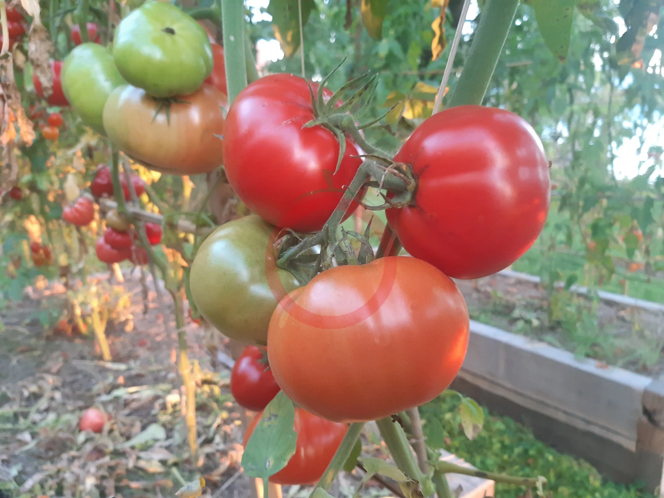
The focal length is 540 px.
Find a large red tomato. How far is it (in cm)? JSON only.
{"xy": [369, 338], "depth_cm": 22.6}
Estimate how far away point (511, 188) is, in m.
0.232
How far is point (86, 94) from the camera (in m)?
0.438
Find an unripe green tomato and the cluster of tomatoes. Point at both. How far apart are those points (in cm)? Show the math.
Unripe green tomato: at (240, 279), depth ≈ 29.2 cm
Cluster of tomatoes: at (386, 297), depth ≈ 22.9 cm
Offset in the image plane ≈ 7.3 cm
Depth offset = 29.2 − 22.9 = 6.3 cm
Straight-line distance = √(offset in the image plane² + depth offset²) = √(7.3² + 6.3²) = 9.6 cm
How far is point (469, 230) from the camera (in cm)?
23.4
